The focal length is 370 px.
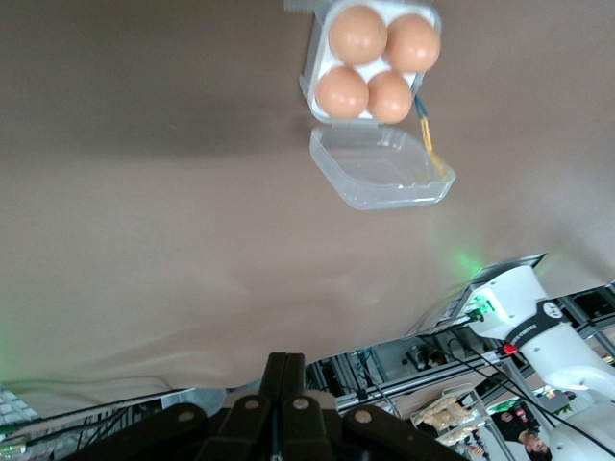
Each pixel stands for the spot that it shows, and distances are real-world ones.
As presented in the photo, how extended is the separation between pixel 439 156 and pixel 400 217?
108 millimetres

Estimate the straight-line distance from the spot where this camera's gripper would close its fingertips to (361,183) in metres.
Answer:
0.150

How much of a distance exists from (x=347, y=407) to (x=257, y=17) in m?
1.391

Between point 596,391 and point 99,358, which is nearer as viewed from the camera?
point 99,358

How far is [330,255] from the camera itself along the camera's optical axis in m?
0.548

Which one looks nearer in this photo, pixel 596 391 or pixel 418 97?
pixel 418 97

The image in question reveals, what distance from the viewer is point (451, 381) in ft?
5.087

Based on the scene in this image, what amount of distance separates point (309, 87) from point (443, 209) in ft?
1.093

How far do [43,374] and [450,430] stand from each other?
1679 mm

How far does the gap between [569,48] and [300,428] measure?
494mm

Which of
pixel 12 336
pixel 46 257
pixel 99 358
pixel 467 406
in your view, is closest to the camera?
pixel 46 257

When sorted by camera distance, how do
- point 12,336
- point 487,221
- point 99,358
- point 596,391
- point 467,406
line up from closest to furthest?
1. point 12,336
2. point 99,358
3. point 487,221
4. point 596,391
5. point 467,406

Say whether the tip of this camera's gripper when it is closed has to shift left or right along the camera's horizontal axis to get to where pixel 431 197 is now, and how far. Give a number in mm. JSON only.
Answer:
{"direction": "right", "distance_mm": 104}

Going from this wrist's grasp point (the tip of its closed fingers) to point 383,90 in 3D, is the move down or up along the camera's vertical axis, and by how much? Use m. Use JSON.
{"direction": "up", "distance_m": 0.183}

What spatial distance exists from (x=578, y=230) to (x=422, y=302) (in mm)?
374

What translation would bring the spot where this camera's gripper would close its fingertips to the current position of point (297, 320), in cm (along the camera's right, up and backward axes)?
(-1.3, -9.0, -50.0)

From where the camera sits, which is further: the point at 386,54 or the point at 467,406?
the point at 467,406

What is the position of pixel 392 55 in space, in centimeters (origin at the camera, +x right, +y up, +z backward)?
(6.5, 14.1, -29.2)

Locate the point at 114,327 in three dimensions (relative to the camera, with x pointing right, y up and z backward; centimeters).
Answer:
(-26.5, -12.5, -50.2)

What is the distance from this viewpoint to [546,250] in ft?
2.678

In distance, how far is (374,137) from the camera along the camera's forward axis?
33.5cm

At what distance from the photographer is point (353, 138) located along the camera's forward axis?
0.330 metres

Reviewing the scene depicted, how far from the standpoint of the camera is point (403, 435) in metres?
0.100

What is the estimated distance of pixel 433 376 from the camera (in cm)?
149.1

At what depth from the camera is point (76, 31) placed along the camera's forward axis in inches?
9.89

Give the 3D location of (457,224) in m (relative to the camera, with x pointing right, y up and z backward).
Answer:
(0.240, 0.017, -0.606)

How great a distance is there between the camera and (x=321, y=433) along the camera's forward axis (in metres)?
0.098
